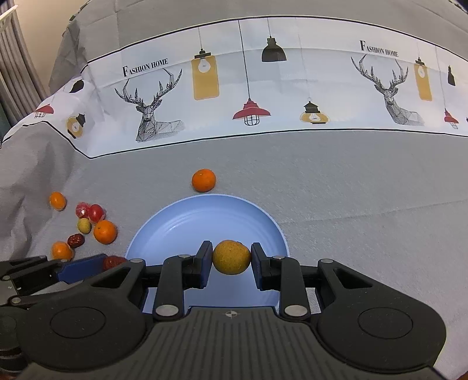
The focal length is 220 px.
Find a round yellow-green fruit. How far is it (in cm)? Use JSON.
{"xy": [231, 256], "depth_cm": 12.3}
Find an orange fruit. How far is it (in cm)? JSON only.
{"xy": [204, 180], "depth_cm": 33.2}
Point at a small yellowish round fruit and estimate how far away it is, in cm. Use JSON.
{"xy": [83, 223], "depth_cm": 30.5}
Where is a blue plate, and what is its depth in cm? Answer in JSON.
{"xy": [177, 230], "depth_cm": 29.1}
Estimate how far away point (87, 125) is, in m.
0.474
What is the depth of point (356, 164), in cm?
33.0
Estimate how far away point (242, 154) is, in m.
0.385
